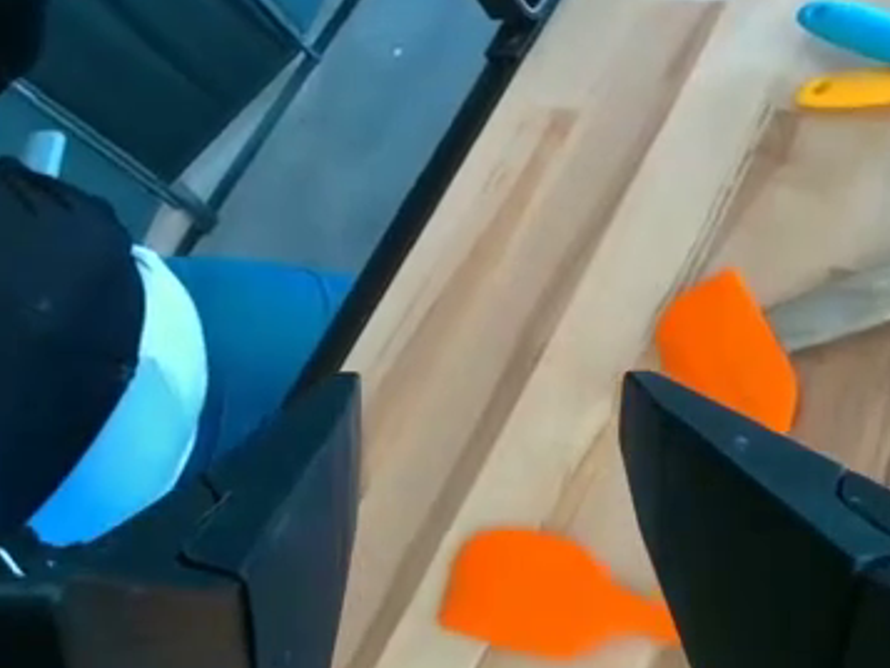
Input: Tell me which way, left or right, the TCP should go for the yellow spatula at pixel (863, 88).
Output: right
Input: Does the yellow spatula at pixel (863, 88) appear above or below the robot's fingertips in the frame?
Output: above
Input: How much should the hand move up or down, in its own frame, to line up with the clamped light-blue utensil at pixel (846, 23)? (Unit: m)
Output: 0.032 meters up
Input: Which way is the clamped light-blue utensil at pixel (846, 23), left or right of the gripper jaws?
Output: right
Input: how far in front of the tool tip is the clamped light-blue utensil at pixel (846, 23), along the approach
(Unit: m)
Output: around 0.228 meters
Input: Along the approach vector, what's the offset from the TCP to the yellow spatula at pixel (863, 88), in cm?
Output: around 21.1 centimeters
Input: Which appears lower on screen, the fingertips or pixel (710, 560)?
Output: pixel (710, 560)
